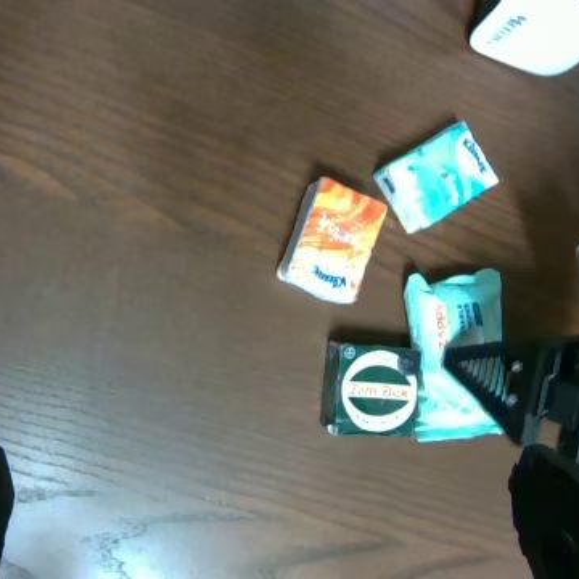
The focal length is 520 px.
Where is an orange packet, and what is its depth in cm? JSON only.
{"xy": [340, 222], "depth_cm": 35.1}
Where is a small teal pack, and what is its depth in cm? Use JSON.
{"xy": [439, 176], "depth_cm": 36.8}
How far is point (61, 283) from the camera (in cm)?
33.9
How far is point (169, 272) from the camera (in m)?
0.35
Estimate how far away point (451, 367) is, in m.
0.36
